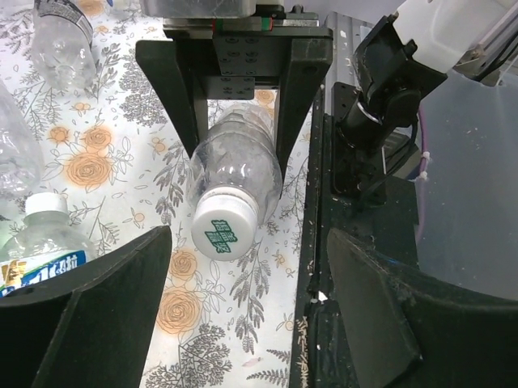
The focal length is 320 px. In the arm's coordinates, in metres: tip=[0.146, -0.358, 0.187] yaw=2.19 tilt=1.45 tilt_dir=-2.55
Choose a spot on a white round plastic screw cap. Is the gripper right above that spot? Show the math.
White round plastic screw cap: pixel (223, 228)
Going straight down, the gripper lands at: (249, 235)
Gap right in the picture ~ -0.013 m
Gap up in the picture ~ -0.003 m
Picture right, in the arm's axes = (cos(yaw), sin(yaw)) = (cos(2.19), sin(2.19)) = (-0.580, 0.814)
Picture up, in the arm's axes = (-sin(yaw), cos(yaw)) = (-0.814, -0.580)
Move = gap right * picture right + gap up * picture up = -0.013 * (-0.580, 0.814) + (-0.003) * (-0.814, -0.580) = (0.010, -0.009) m
Goal = tip + move = (0.146, -0.358) + (0.010, -0.009) = (0.156, -0.367) m
Distance to move = sqrt(0.010**2 + (-0.009)**2) = 0.013 m
Lined up (within 0.02 m)? 0.013 < 0.02, so yes
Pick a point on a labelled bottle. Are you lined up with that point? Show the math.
Labelled bottle: pixel (235, 185)
Going straight down, the gripper lands at: (249, 235)
Gap right in the picture ~ -0.008 m
Gap up in the picture ~ 0.024 m
Picture right, in the arm's axes = (cos(yaw), sin(yaw)) = (cos(2.19), sin(2.19)) = (-0.580, 0.814)
Picture up, in the arm's axes = (-sin(yaw), cos(yaw)) = (-0.814, -0.580)
Move = gap right * picture right + gap up * picture up = -0.008 * (-0.580, 0.814) + 0.024 * (-0.814, -0.580) = (-0.015, -0.020) m
Goal = tip + move = (0.146, -0.358) + (-0.015, -0.020) = (0.131, -0.378) m
Distance to move = sqrt((-0.015)**2 + (-0.020)**2) = 0.025 m
Lined up (within 0.02 m)? 0.025 >= 0.02, so no
